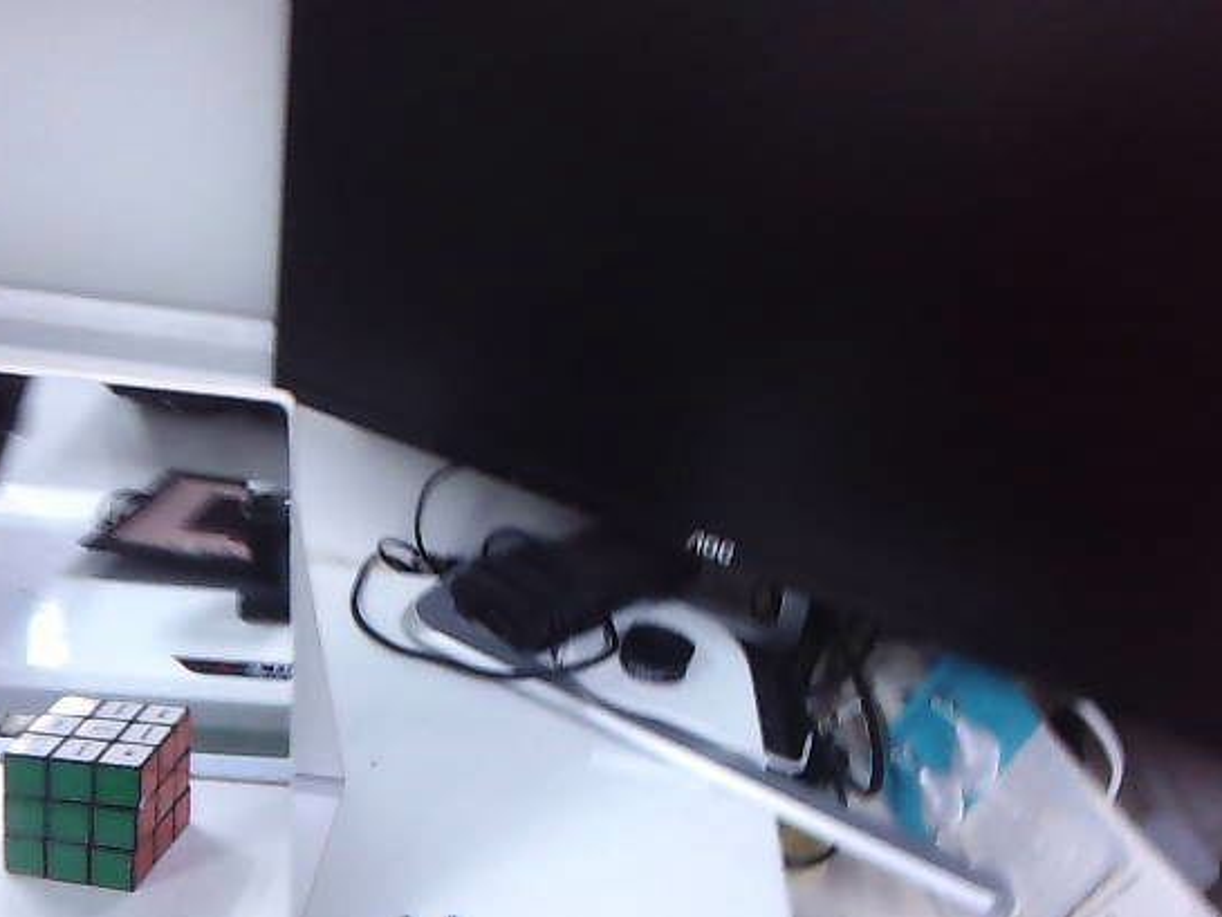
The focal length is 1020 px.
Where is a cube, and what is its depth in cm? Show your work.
Location: (99, 772)
Endpoints: (95, 884), (99, 700)
Apparent size = sqrt((99 - 95)^2 + (884 - 700)^2) = 184 px
Physical size: about 7.4 cm
Distance = focal length * physical size / apparent size = 1020 * 7.4 / 184 = 41.0 cm
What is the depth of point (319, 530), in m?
0.644
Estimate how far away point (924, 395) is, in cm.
41.0
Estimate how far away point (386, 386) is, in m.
0.548
